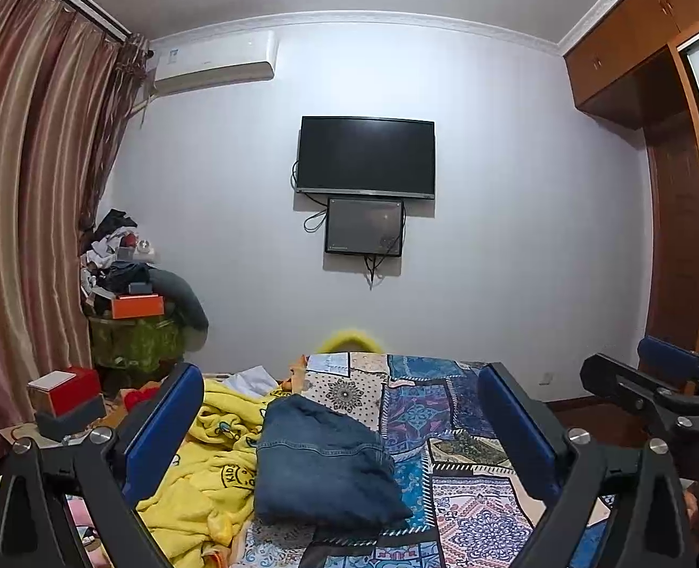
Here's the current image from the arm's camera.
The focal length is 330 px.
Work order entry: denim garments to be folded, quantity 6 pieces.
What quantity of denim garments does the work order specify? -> 6 pieces
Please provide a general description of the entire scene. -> The photo shows a bedroom with pale walls, a long striped curtain on the left and brown wooden cabinetry on the right. Two dark screens hang on the far wall, and a white air conditioner is mounted near the ceiling. In the foreground, black and blue gripper parts extend over a patterned bed cover on which a dark blue denim garment and a bright yellow cloth are lying.
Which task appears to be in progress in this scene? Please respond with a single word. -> Folding
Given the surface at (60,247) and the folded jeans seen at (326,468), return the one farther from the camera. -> Comparing the folded jeans seen at (326,468) and the surface at (60,247), the more distant object is the surface at (60,247).
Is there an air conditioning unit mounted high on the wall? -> Yes, there is.
